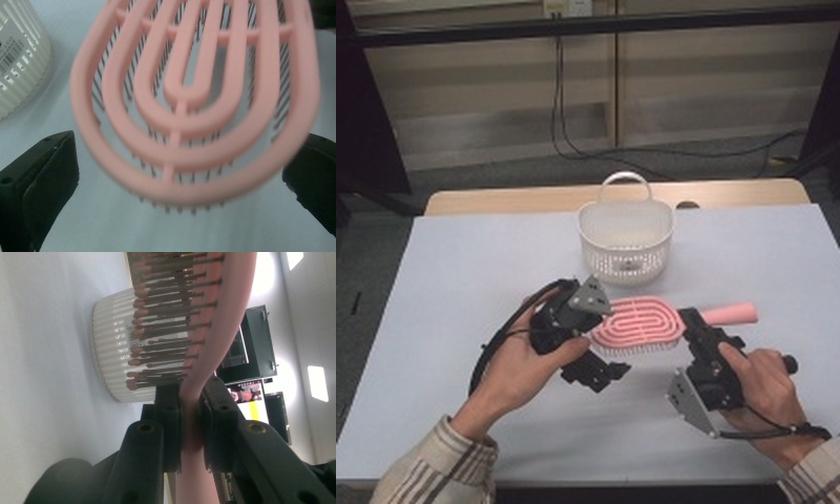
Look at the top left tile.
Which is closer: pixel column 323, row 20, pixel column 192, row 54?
Pixel column 323, row 20, it seems.
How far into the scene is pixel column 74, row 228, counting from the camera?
About 0.182 m from the camera.
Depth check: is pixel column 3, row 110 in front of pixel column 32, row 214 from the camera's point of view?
Nope.
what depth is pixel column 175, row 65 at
I'd say 0.079 m.
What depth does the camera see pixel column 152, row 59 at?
Depth: 0.079 m.
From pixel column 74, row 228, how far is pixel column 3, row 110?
I get 0.128 m.
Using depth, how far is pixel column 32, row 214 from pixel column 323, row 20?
About 0.171 m apart.
